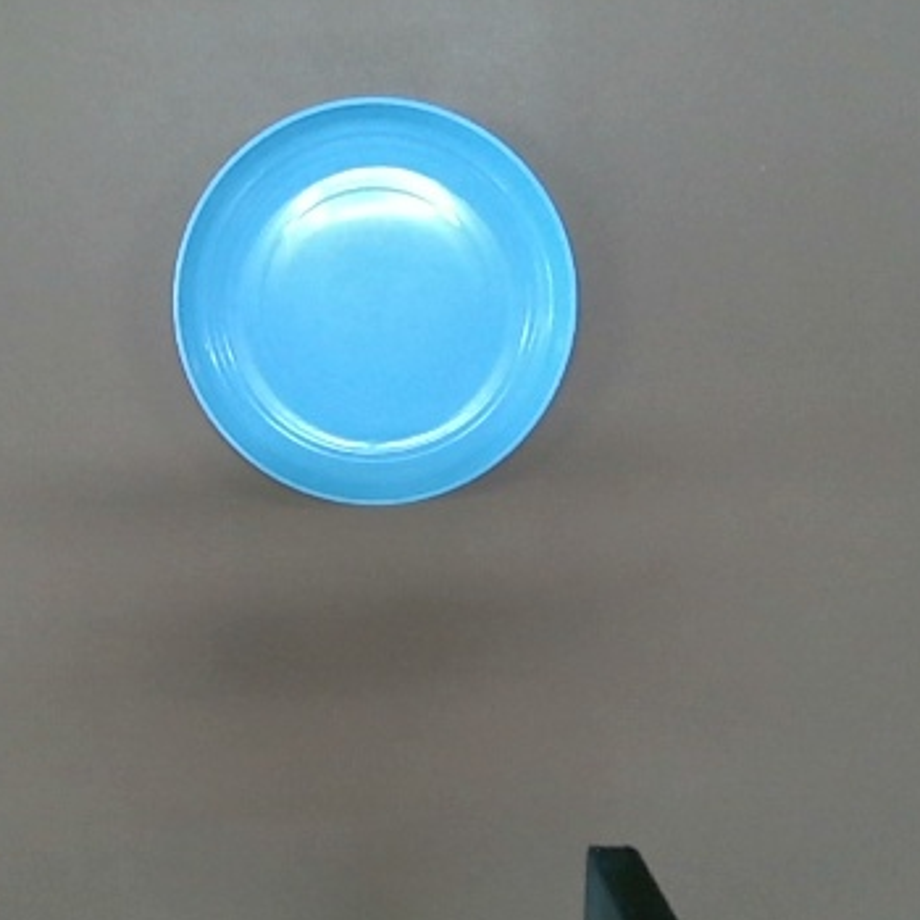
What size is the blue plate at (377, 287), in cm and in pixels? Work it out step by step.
Physical size ≈ 19.7 cm
Edge pixels: (374, 98), (374, 503)
Size in pixels = 503 − 98 = 405 px
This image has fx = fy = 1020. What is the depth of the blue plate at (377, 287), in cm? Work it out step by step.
Depth = focal length × physical size / size in pixels = 1020 × 19.7 / 405 = 49.6 cm
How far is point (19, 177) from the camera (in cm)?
50.9
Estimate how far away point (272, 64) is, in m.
0.496
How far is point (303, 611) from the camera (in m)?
0.560
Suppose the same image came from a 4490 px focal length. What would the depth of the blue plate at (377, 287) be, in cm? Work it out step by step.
Depth = focal length × physical size / size in pixels = 4490 × 19.7 / 405 = 218.4 cm
